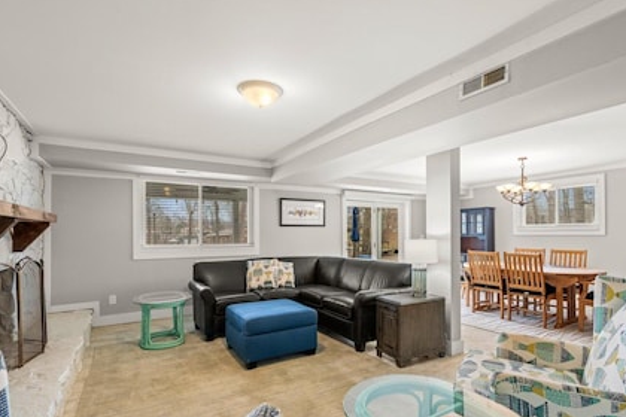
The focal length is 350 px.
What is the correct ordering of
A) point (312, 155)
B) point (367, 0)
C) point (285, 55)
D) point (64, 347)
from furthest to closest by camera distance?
1. point (312, 155)
2. point (64, 347)
3. point (285, 55)
4. point (367, 0)

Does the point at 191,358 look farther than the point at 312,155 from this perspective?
No

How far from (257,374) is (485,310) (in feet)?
13.2

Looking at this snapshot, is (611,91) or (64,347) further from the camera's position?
(64,347)

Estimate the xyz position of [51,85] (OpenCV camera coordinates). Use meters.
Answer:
(-1.89, -0.87, 2.68)

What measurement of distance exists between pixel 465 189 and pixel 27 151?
7.36 meters

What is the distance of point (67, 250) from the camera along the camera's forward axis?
451 cm

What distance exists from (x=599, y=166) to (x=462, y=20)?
5.41 m

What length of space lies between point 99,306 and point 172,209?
1.60 metres

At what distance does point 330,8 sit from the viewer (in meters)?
1.81

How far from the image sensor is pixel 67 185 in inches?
181

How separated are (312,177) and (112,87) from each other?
9.71 ft

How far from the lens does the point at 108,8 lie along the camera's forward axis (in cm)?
183

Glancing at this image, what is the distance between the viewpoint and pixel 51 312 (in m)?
4.27

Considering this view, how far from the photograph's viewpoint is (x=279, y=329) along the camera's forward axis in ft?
10.8

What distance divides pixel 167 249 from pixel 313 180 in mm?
2390

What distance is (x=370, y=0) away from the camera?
1757 mm

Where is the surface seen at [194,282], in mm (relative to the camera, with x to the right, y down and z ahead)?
(-1483, 951, 4418)

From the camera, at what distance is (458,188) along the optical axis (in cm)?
371

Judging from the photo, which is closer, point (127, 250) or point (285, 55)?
point (285, 55)

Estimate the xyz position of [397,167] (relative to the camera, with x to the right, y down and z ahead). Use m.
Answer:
(1.34, -0.62, 5.63)

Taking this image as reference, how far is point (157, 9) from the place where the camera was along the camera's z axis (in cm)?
184

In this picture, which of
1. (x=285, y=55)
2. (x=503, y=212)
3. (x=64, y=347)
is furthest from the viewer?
(x=503, y=212)
